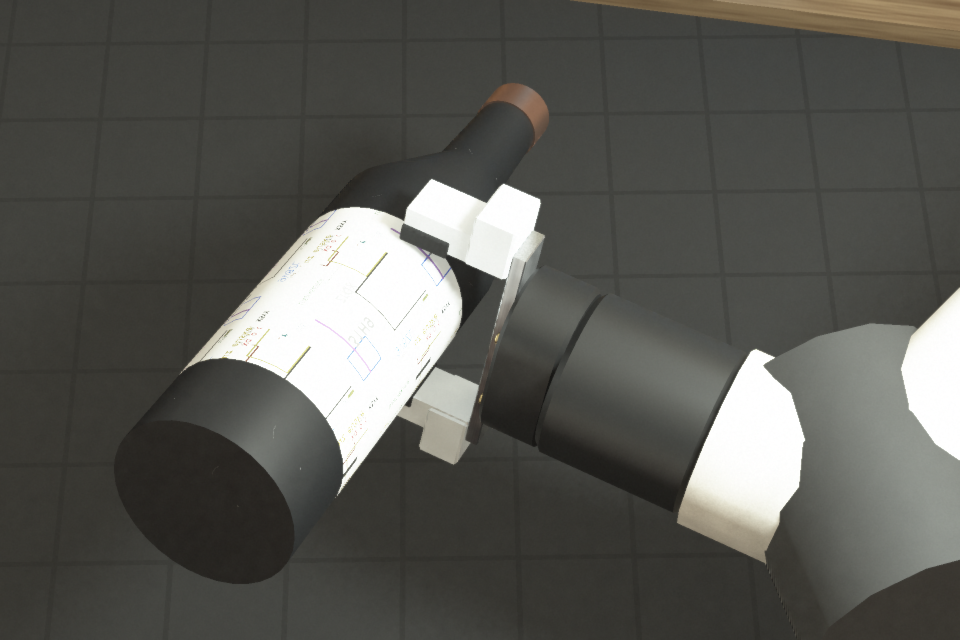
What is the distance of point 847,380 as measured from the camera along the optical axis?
2.920 ft

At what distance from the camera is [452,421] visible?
965 millimetres

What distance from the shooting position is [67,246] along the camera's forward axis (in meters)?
1.16

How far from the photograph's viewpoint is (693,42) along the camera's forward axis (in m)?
1.24

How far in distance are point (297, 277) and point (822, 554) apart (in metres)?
0.23

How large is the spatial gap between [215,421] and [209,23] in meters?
0.47

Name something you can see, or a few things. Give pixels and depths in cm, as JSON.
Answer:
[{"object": "bottle", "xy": [314, 363], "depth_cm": 86.1}]

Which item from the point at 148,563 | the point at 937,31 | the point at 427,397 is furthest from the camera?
the point at 937,31

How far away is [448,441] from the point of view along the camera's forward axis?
3.191 ft

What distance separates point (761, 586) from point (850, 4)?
35.6cm

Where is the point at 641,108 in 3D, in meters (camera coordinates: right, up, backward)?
(0.086, 0.112, -1.212)

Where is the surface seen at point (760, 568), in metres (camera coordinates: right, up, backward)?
(0.129, -0.114, -1.052)

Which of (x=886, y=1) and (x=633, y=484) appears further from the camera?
(x=886, y=1)

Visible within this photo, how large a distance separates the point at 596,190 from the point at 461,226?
0.28 metres

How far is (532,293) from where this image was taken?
915 mm

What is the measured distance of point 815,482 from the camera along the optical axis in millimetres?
876

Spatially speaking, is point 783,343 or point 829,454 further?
point 783,343

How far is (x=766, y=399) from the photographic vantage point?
2.932 feet
